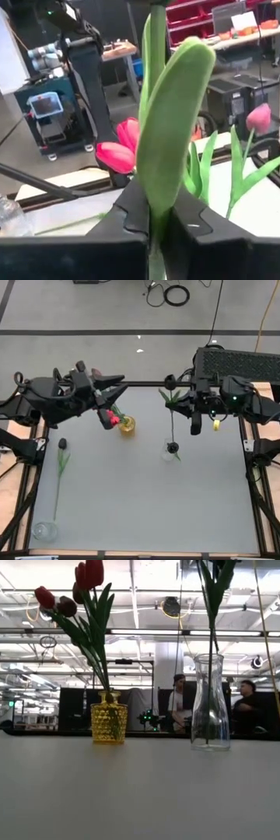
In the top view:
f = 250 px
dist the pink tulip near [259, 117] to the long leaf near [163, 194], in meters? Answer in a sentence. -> The Euclidean distance from the pink tulip near [259, 117] to the long leaf near [163, 194] measures 0.34 meters.
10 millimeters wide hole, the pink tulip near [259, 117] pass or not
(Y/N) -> N
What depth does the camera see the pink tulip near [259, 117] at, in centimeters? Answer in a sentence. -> In camera coordinates, the pink tulip near [259, 117] has a depth of 36 centimeters.
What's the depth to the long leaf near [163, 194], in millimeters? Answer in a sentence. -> The z-distance from the camera to the long leaf near [163, 194] is 77 millimeters.
